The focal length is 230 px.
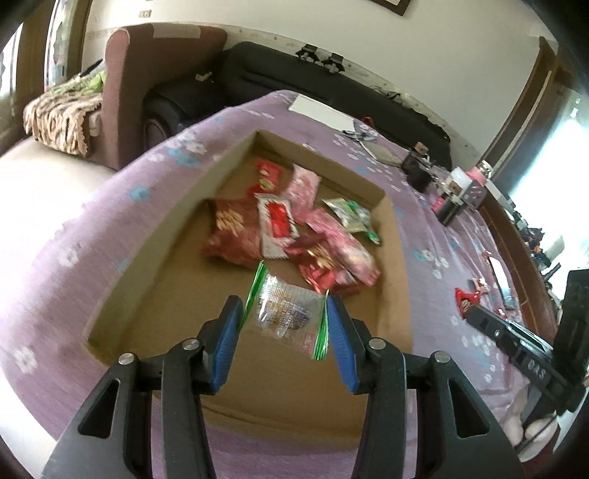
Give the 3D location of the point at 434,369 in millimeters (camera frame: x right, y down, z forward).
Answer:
(52, 44, 56)

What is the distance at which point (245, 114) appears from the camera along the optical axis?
371 millimetres

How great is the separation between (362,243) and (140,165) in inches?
10.55

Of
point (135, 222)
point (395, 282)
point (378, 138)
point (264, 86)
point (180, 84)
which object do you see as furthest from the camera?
point (264, 86)

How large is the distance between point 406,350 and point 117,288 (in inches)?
8.16

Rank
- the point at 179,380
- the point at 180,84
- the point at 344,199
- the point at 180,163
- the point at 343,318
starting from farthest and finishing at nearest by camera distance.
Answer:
the point at 180,84, the point at 344,199, the point at 180,163, the point at 343,318, the point at 179,380

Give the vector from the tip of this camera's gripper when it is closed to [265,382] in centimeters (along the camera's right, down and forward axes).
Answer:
(-1.1, 5.9, 0.1)

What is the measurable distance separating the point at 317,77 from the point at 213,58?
0.755 meters

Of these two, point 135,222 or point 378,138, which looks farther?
point 378,138

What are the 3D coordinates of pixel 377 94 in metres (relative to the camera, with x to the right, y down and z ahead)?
(0.674, -1.052, 1.267)

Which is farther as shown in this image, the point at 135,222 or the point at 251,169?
the point at 251,169

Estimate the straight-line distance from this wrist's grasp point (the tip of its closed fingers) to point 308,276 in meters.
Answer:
0.059

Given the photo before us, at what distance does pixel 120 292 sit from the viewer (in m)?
0.106

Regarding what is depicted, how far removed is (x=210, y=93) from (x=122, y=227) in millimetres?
1391

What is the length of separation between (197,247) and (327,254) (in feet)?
0.366

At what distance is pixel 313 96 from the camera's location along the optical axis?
1281 millimetres

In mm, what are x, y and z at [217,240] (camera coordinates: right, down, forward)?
(-51, -1, 171)

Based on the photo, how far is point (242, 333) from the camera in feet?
0.485

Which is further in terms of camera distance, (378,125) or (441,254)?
(378,125)

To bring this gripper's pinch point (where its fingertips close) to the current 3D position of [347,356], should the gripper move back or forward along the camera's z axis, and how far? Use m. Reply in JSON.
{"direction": "back", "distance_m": 0.058}

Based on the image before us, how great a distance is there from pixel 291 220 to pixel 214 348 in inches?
6.30

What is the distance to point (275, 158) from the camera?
0.970ft

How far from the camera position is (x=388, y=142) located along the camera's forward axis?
2.058 feet

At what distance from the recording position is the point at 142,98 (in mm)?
893

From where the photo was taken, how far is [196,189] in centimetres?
17.9

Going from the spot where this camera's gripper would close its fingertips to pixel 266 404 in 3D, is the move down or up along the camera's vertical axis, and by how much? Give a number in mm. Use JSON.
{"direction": "down", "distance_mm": 72}

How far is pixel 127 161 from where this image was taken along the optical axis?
1100 millimetres
